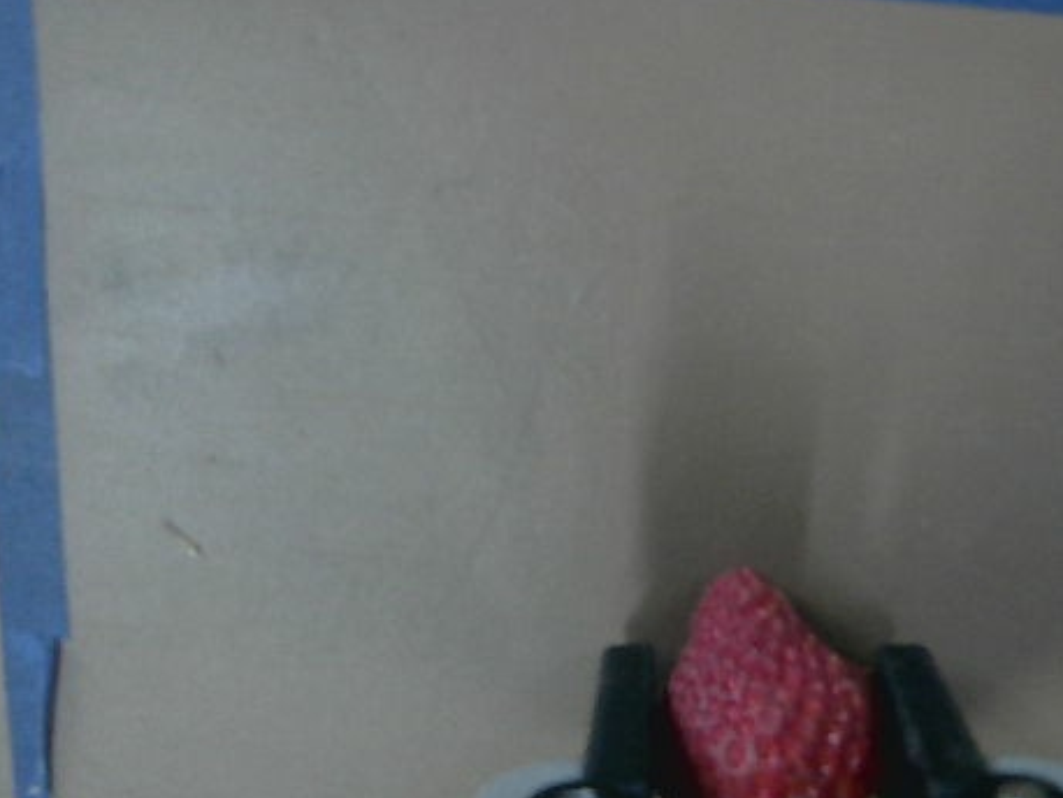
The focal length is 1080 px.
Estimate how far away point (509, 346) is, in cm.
14.2
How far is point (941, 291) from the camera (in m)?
0.140
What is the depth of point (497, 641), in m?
0.155
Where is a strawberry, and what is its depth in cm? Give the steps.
Position in the image: (769, 711)
Edge pixels: (676, 730), (868, 712)
Size in the image = √((868 - 676)² + (730 - 712)²) = 193 px
Physical size ≈ 2.4 cm
Depth = focal length × physical size / size in the image = 1080 × 2.4 / 193 = 13.4 cm
